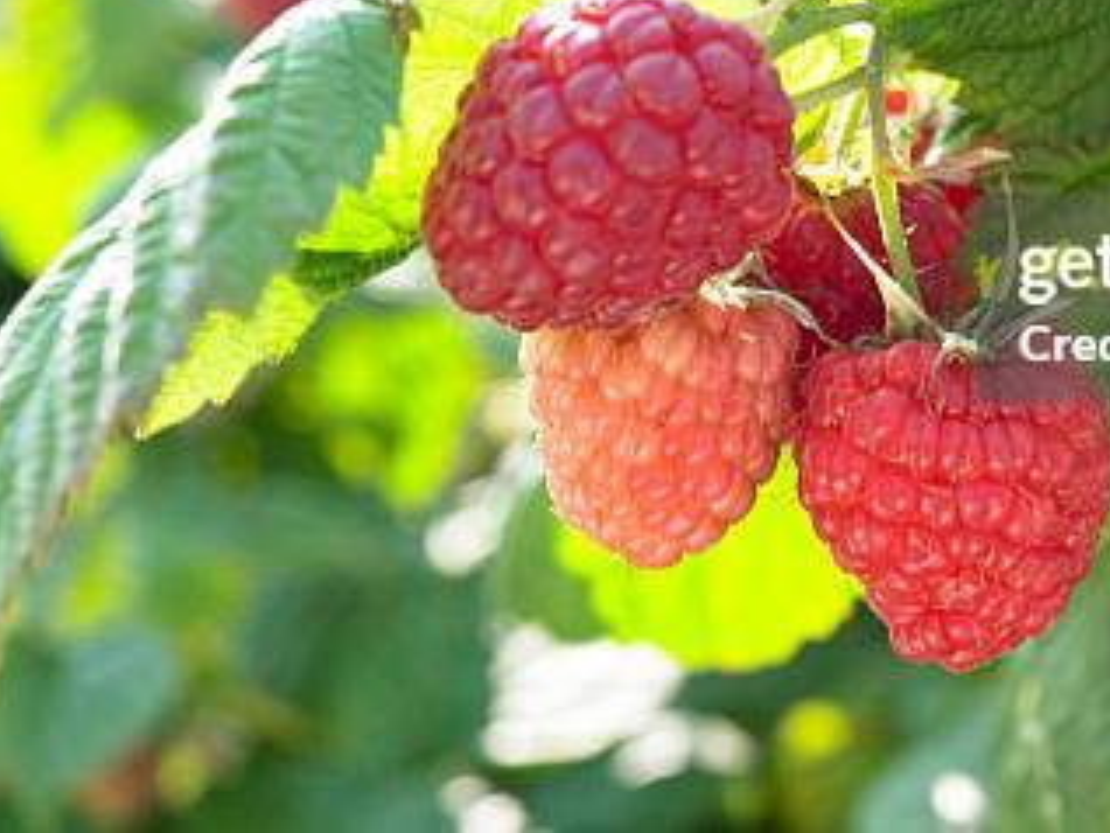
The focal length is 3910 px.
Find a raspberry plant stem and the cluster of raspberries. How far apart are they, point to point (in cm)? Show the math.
Raspberry plant stem: at (887, 180), depth ≈ 23.7 cm
Cluster of raspberries: at (723, 372), depth ≈ 23.6 cm
Difference across the image ≈ 1.5 cm
Depth difference = 23.7 - 23.6 = 0.1 cm
Distance = √(difference across the image² + depth difference²) = √(1.5² + 0.1²) = 1.5 cm
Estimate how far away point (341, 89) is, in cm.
22.0
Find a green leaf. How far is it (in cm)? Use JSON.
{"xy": [162, 281], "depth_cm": 21.4}
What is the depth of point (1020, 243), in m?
0.250
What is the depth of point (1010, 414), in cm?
23.9
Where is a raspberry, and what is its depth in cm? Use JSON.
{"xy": [607, 162], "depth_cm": 22.4}
